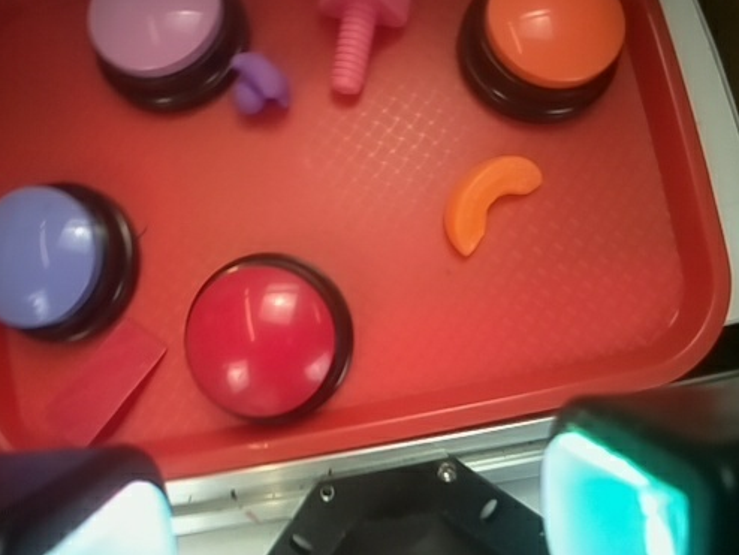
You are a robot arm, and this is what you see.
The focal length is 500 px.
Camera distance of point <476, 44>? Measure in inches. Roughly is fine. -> approximately 10 inches
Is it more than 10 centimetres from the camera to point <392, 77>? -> yes
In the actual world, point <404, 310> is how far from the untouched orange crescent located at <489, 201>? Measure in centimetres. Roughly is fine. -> approximately 7 centimetres
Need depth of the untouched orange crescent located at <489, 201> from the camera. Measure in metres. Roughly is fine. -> approximately 0.26 metres
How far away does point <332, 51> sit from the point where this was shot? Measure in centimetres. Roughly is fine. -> approximately 28 centimetres
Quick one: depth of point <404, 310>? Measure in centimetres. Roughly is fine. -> approximately 26 centimetres
